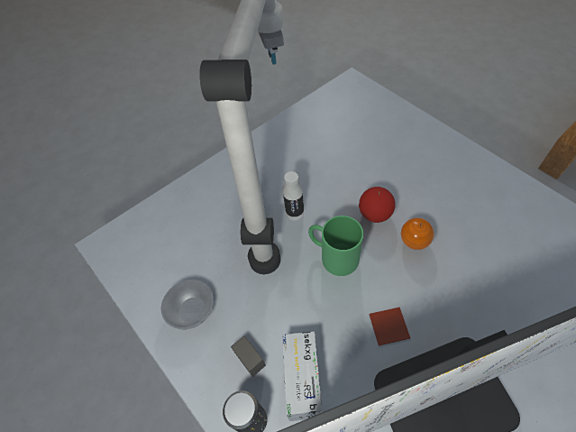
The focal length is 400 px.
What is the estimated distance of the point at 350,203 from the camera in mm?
969

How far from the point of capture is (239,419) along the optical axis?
0.605m

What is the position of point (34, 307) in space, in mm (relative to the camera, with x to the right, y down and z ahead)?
(-962, 351, 1609)

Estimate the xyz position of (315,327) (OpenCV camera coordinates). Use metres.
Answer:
(0.057, 0.225, 0.807)

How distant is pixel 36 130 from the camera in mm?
2169

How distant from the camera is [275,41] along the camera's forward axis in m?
0.913

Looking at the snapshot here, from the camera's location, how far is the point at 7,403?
1.422 m

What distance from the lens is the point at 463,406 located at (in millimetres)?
696

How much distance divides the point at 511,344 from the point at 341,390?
0.448 meters

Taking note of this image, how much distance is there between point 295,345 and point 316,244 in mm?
242

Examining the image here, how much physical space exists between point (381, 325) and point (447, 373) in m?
0.453

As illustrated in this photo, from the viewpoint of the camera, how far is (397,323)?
79.5 cm

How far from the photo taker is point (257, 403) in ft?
2.033

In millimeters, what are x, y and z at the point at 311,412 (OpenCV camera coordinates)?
(39, 319, 654)

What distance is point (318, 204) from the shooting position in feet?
3.196

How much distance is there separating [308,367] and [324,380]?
82 millimetres

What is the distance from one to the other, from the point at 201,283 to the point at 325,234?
27.6 centimetres

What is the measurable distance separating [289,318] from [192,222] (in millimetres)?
337
